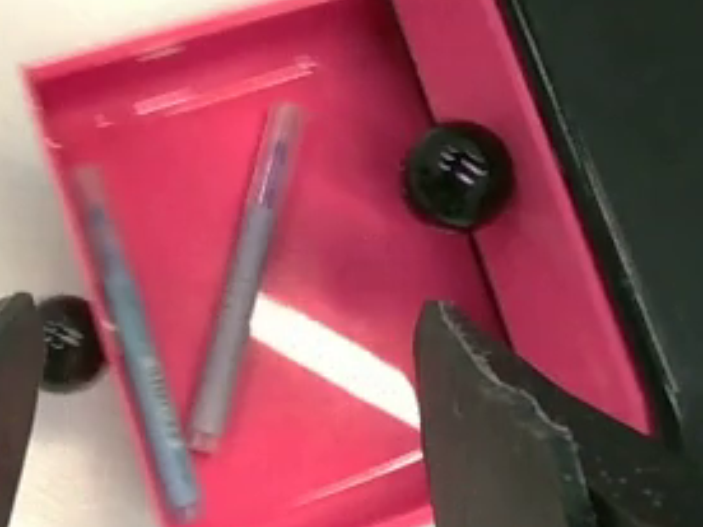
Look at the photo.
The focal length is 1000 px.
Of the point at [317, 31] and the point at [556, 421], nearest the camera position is the point at [556, 421].
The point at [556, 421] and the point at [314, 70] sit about 10.4 in from each other.
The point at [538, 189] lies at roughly 10.1 in from the camera.
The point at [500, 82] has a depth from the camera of 10.3 in.
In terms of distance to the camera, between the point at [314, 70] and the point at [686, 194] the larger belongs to the point at [314, 70].
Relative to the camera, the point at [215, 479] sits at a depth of 12.4 in.
